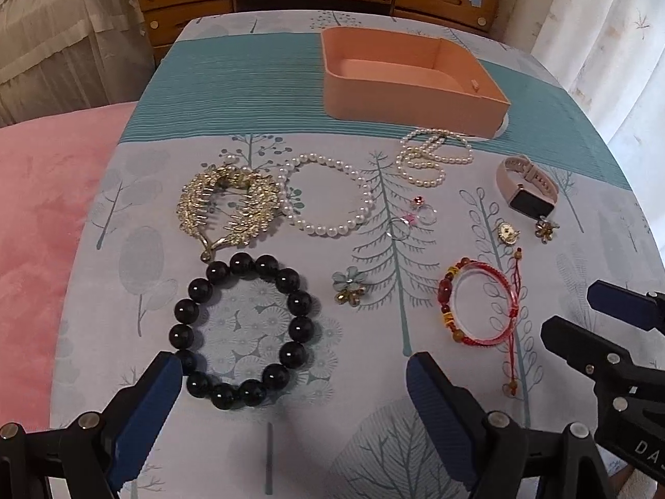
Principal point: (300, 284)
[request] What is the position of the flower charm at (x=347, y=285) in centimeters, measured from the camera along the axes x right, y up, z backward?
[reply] (3.2, -1.3, -19.6)
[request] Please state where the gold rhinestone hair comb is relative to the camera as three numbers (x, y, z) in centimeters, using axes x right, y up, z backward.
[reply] (-2.5, 3.7, -20.9)
